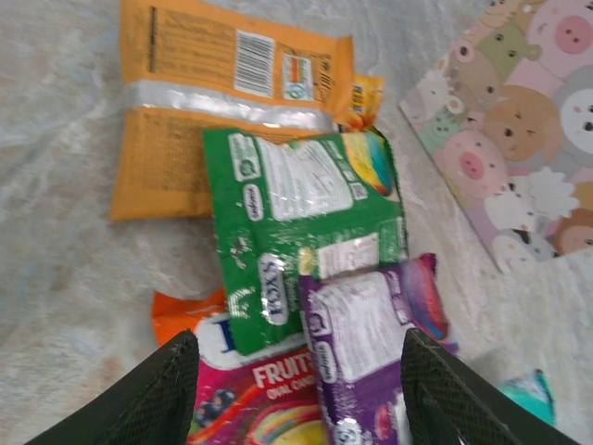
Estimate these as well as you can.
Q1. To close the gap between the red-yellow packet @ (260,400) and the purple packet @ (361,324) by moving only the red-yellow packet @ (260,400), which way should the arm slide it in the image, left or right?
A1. right

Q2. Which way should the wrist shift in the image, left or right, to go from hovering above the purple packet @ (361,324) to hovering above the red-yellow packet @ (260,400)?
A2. left

